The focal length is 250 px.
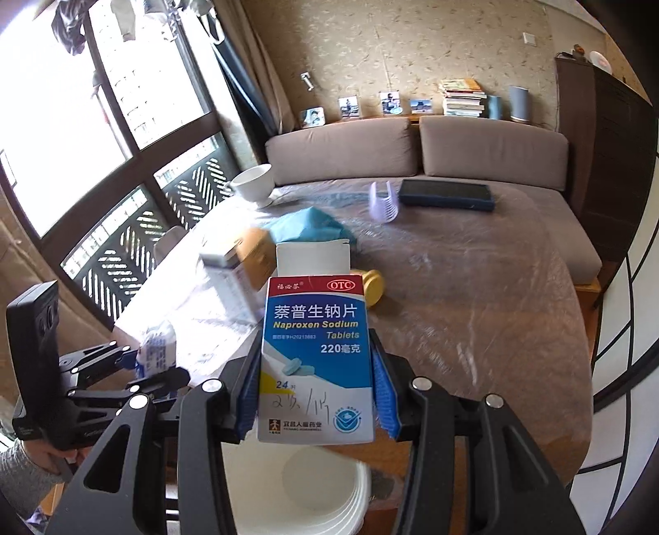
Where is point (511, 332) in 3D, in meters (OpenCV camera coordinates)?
(0.184, 0.052, 0.186)

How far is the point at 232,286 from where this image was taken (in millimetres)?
254

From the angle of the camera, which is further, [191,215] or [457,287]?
[191,215]

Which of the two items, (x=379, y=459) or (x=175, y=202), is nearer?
(x=379, y=459)

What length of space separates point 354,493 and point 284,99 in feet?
5.895

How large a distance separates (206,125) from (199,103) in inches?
8.22

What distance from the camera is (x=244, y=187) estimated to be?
0.446 meters

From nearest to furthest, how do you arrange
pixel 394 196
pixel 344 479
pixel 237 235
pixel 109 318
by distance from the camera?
pixel 344 479 → pixel 237 235 → pixel 394 196 → pixel 109 318

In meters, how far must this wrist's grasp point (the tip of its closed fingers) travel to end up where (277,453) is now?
0.126

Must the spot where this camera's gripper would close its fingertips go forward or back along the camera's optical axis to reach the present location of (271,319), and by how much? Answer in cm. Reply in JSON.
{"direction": "back", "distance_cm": 2.3}

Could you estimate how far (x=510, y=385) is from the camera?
0.155m

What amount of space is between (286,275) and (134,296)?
1.445ft

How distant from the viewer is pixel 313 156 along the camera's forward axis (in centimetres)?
143.5

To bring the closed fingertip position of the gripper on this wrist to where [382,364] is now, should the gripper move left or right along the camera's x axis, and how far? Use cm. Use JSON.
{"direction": "right", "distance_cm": 2.3}

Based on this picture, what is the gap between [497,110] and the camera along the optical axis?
94.4cm

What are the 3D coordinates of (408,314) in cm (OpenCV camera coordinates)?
(8.9, 3.6, 23.9)

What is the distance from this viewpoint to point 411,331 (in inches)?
8.83

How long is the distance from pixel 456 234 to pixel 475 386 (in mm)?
201

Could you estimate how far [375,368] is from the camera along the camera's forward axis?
0.094 meters

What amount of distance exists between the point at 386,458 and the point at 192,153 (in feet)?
5.771

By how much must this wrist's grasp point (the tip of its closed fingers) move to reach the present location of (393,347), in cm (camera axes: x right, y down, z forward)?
(6.7, 2.7, 9.0)

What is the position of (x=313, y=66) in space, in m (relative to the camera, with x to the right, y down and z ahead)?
(-0.035, -1.390, 1.239)

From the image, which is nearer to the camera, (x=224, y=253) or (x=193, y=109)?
(x=224, y=253)

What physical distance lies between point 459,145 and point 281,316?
142.2 centimetres

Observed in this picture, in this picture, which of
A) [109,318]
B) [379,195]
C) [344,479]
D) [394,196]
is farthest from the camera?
[109,318]

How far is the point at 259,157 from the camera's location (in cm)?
155.0

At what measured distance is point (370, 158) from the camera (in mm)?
1318
